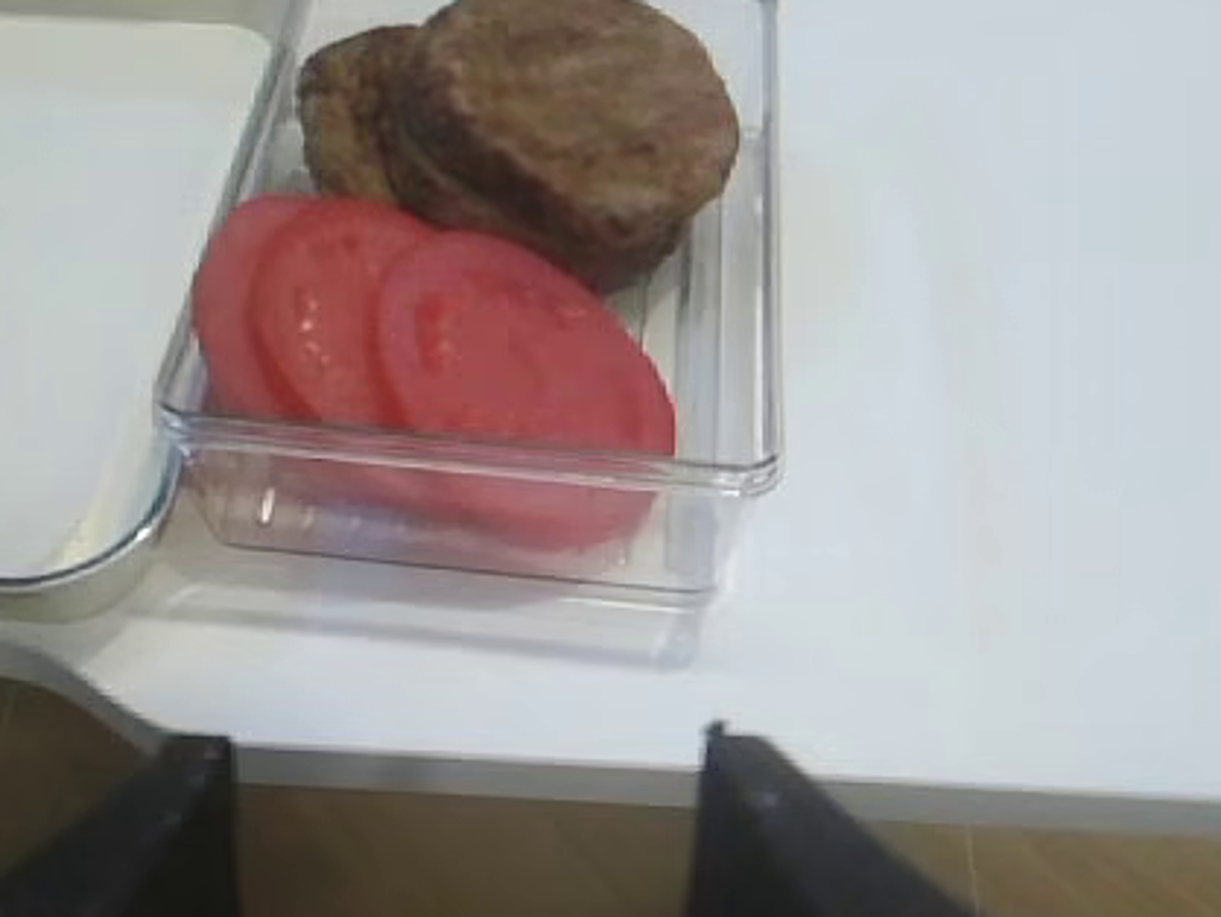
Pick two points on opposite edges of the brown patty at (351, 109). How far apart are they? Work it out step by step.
Physical span ≈ 2.3 cm
Edges: (299, 103), (383, 113)
Apparent span = √((383 − 299)² + (113 − 103)²) = 85 px
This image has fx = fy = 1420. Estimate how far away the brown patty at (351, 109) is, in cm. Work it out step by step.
Depth = focal length × physical span / apparent span = 1420 × 2.3 / 85 = 38.4 cm
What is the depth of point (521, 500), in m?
0.314
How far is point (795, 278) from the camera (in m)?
0.402
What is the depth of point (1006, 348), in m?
0.386
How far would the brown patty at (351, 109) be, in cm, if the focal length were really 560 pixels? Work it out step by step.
Depth = focal length × physical span / apparent span = 560 × 2.3 / 85 = 15.2 cm
